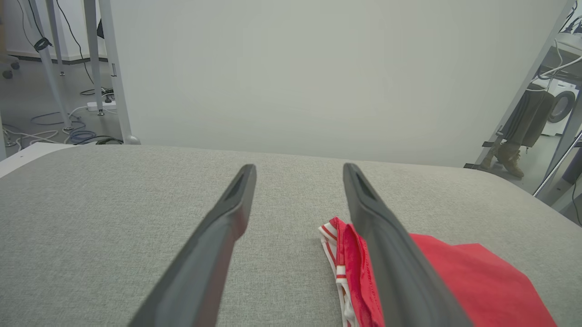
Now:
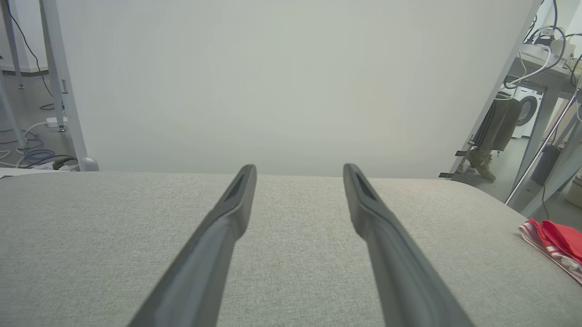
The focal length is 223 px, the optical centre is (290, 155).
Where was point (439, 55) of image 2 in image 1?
[471, 43]
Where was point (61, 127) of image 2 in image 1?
[100, 111]
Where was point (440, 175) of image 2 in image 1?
[465, 166]
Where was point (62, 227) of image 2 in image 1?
[127, 185]
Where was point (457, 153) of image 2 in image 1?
[484, 144]
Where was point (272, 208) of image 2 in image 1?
[304, 181]
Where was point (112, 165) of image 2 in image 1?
[153, 144]
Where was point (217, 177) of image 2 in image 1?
[252, 154]
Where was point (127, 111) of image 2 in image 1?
[168, 94]
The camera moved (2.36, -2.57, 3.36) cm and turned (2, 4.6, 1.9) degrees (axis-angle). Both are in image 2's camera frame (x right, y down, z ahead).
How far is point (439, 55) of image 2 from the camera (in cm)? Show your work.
Same point in image 1: (471, 43)
Lens distortion: too large to triangulate
Depth ~ 61.2 cm
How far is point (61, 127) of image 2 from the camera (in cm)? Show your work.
Same point in image 1: (100, 111)
Lens distortion: too large to triangulate
Depth ~ 118.6 cm
